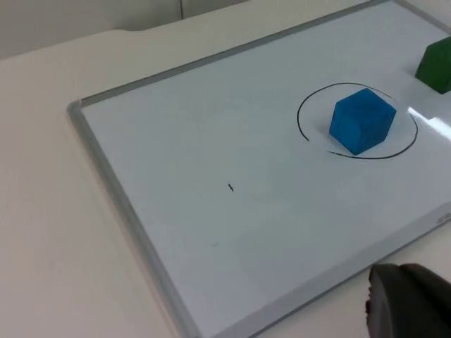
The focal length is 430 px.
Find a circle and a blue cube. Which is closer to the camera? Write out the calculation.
Circle: at (315, 112), depth ≈ 56.8 cm
Blue cube: at (362, 120), depth ≈ 48.2 cm
Comparison: 48.2 < 56.8
Closer: blue cube
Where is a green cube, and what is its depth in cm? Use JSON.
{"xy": [434, 70], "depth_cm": 58.0}
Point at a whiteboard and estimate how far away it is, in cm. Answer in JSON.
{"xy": [252, 215], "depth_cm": 46.2}
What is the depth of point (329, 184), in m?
0.487
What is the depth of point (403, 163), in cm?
50.8
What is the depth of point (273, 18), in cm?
73.2
